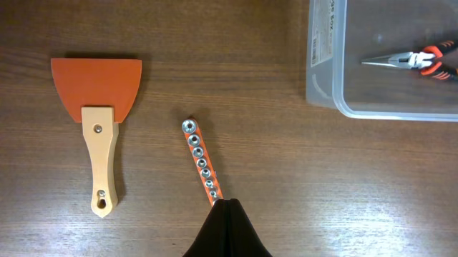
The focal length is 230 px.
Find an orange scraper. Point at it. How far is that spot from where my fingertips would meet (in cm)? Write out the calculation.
Where the fingertips would meet: at (227, 211), depth: about 9.5 cm
Orange scraper: at (96, 82), depth: about 25.5 cm
Ahead = object depth - fingertip depth = 25.5 - 9.5 = 16.0 cm
Right of the fingertips: about -14.7 cm
Down from the fingertips: about -8.6 cm
Total distance = sqrt(ahead^2 + right^2 + down^2) = sqrt(16.0^2 + (-14.7)^2 + (-8.6)^2) = 23.4 cm
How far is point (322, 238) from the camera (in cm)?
30.0
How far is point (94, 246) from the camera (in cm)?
29.0
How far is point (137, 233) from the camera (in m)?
0.290
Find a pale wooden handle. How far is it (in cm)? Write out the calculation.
Position in the image: (99, 124)
Edges: (98, 107), (108, 213)
Apparent size = sqrt((108 - 98)^2 + (213 - 107)^2) = 106 px
Real size: about 12.3 cm
Depth = focal length * real size / apparent size = 230 * 12.3 / 106 = 26.7 cm
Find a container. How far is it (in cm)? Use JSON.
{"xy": [361, 29], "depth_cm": 27.4}
